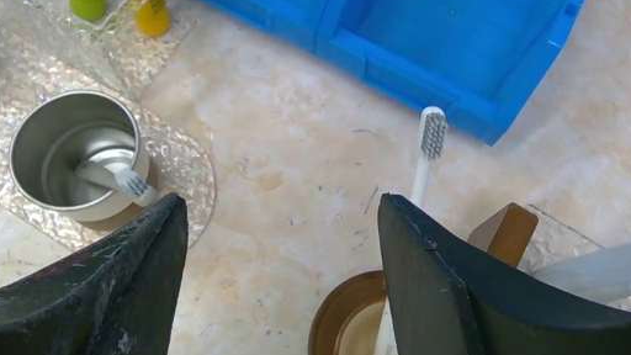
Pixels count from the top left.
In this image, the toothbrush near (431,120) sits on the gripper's right.
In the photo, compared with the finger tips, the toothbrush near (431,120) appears higher.
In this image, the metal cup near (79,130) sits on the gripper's left.
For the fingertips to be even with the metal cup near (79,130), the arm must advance 0.15 meters.
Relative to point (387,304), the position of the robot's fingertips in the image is higher.
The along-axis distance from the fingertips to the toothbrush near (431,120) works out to 0.07 meters.
